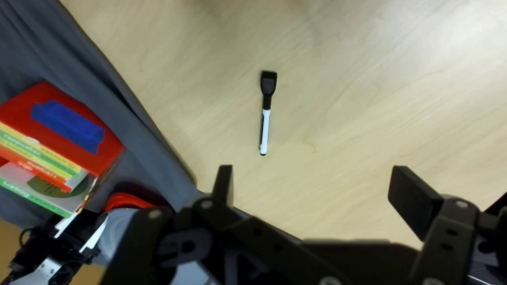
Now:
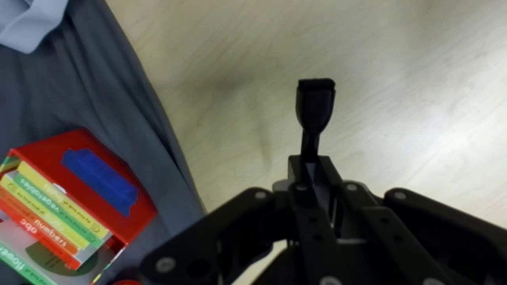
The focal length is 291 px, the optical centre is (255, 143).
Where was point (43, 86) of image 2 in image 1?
out of view
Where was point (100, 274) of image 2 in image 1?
[87, 195]
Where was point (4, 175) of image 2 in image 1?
out of view
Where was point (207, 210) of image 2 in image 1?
[167, 140]
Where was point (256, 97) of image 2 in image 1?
[183, 42]
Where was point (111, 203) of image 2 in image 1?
[80, 144]
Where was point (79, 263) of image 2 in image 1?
[71, 188]
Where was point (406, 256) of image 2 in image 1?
on the gripper
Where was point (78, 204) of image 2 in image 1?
[52, 149]
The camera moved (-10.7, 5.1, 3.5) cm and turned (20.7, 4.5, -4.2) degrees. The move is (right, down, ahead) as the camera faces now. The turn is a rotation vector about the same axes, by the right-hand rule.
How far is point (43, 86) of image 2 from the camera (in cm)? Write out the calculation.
Same point in image 1: out of view, so can't triangulate
Estimated depth ≈ 32.4 cm
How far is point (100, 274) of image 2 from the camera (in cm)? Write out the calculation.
Same point in image 1: (87, 195)
Lens distortion: small
Without the rotation = (87, 195) rotated by (-20.7, -4.5, 4.2) degrees = (19, 306)
Parallax in x = 19 - 100 = -81 px
Pixels from centre = 19 - 255 = -236 px
Depth = (focal length · move right - pixels from centre · move ahead) / parallax = (291 · (-10.7) - (-236) · 3.5) / (-81) = (-3113.7 - (-826)) / (-81) = -2287.7 / (-81) = 28.2 cm
